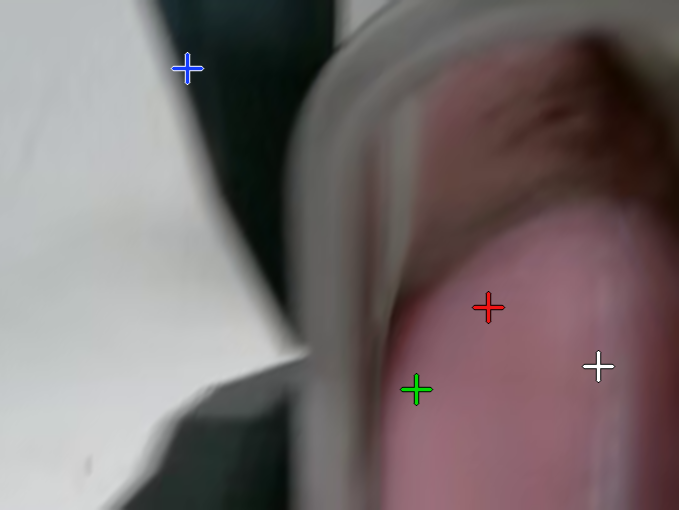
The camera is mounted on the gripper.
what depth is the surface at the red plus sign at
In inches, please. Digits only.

2.4

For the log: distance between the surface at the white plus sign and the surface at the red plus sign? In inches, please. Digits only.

0.3

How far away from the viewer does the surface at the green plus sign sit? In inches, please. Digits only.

2.5

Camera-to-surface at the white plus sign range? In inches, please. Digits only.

2.3

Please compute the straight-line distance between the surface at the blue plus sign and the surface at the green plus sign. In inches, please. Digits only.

1.1

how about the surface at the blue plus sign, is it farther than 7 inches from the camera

No.

